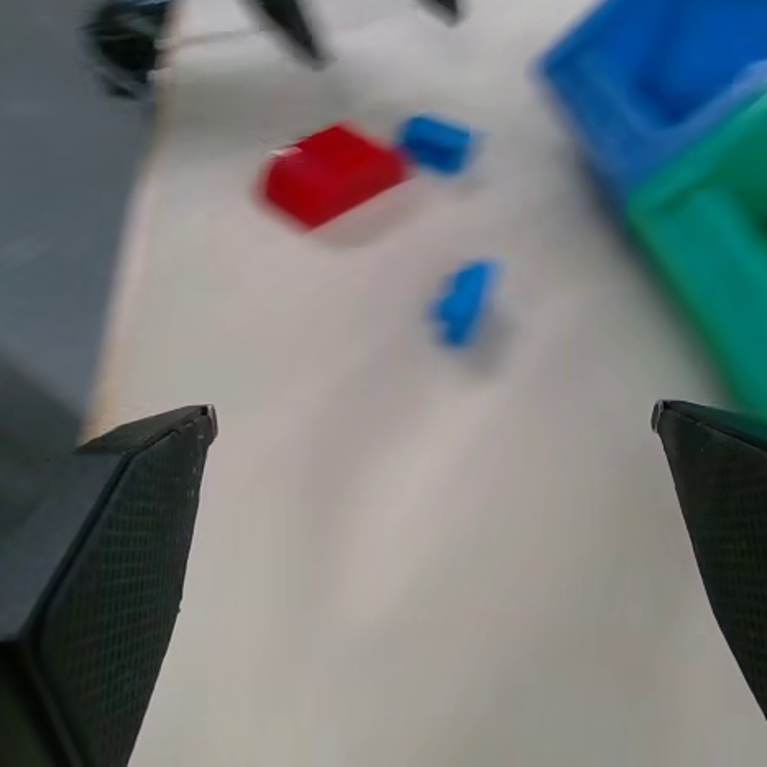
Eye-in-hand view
How broad is the smaller blue block at pixel (463,299)?
(1) 3.6 cm (2) 1.7 cm
(2)
In terms of distance to the camera, which is greater: the smaller blue block at pixel (463,299) or the red block at pixel (329,174)?
(1) the red block (2) the smaller blue block
(1)
Work out how long the smaller blue block at pixel (463,299) is. Give it in centimetres.
3.1 cm
